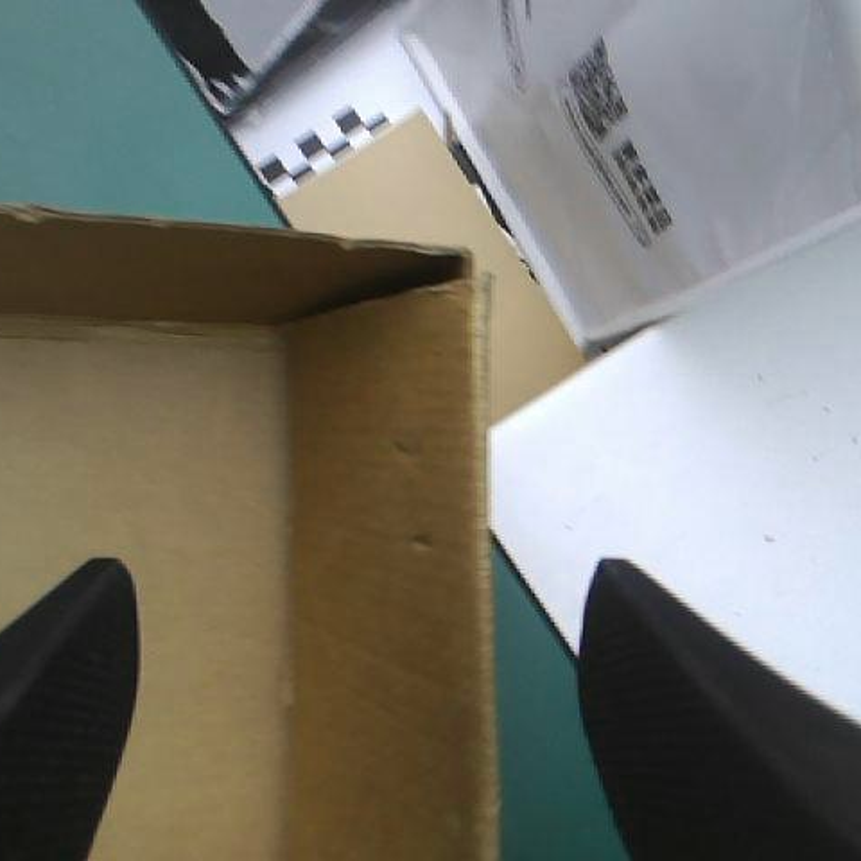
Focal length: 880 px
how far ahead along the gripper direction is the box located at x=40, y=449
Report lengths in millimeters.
The box located at x=40, y=449: 158 millimeters.

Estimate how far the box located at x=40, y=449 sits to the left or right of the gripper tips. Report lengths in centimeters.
Close to 10.0 centimeters left.

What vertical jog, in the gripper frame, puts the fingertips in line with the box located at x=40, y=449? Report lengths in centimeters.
Move 4.6 centimeters down.

